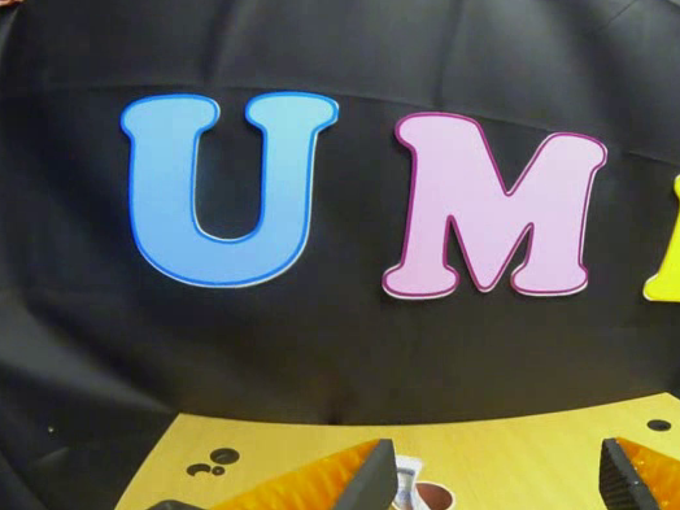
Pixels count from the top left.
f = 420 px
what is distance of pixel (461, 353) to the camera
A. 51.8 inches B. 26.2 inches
B
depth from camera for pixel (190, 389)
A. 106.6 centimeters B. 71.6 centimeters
B
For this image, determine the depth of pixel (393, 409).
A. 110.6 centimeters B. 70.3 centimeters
B
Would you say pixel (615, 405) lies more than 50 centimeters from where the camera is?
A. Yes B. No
A
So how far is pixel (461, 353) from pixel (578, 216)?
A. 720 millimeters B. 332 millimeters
B
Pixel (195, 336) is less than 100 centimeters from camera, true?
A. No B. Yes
B
